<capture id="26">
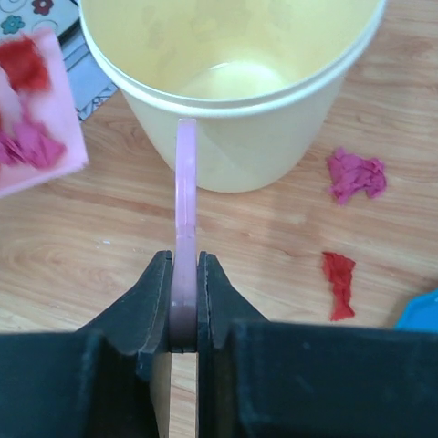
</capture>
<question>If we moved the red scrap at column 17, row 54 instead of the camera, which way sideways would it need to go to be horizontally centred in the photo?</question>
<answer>right</answer>
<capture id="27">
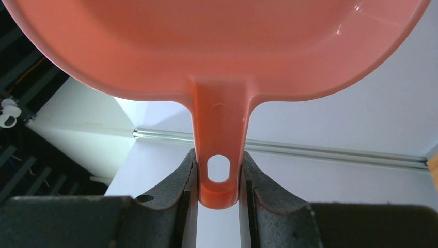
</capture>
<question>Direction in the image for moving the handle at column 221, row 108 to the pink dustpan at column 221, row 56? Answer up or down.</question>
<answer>up</answer>
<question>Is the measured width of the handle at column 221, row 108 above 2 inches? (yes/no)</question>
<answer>no</answer>
